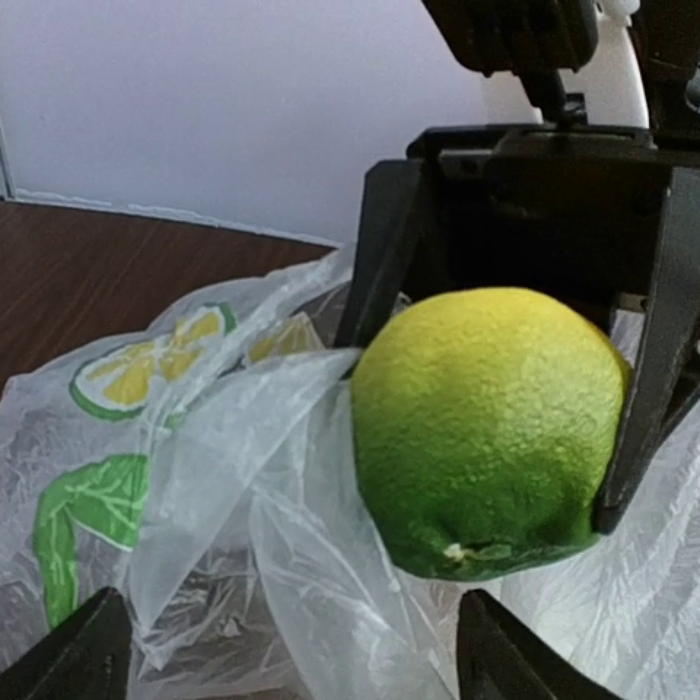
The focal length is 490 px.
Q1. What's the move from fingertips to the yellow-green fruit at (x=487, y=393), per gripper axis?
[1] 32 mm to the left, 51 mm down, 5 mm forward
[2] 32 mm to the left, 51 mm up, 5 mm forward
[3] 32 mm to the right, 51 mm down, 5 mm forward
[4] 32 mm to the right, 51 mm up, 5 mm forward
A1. 4

